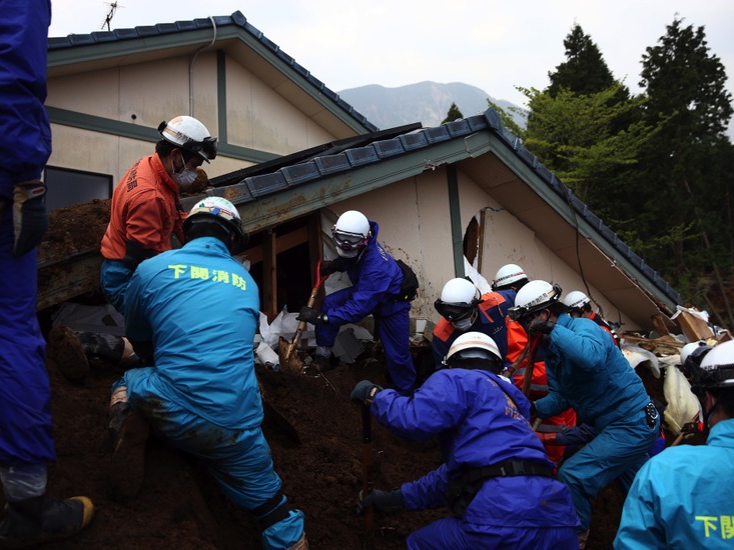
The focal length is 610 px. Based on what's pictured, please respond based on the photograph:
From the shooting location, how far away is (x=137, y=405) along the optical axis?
319 centimetres

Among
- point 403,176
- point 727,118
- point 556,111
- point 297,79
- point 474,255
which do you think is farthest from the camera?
point 727,118

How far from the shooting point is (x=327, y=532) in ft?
13.7

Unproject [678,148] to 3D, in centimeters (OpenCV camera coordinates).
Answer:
(1143, -466, 2267)

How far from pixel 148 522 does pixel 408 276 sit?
3.93 meters

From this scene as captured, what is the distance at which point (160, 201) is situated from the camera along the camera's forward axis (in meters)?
4.35

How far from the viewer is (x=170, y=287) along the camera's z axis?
3245 millimetres

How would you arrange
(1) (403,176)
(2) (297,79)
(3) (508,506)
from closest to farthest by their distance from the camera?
(3) (508,506)
(1) (403,176)
(2) (297,79)

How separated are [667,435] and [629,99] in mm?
15826

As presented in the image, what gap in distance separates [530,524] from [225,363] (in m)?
1.81

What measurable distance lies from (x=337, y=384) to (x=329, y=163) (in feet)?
7.55

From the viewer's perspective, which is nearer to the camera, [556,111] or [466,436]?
[466,436]

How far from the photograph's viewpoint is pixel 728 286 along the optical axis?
26.5 metres

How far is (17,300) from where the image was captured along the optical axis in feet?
8.69

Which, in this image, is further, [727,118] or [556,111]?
[727,118]

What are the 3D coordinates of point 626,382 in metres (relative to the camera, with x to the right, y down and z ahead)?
(2.14, 0.89, 5.10)

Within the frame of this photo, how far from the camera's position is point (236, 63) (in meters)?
10.6

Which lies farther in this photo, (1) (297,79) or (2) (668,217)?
(2) (668,217)

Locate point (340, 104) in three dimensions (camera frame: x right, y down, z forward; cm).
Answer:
(-49, -317, 1131)

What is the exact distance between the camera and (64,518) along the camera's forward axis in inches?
109

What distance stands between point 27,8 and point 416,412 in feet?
8.93

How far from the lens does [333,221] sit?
695cm

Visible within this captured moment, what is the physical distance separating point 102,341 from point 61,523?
1909 millimetres
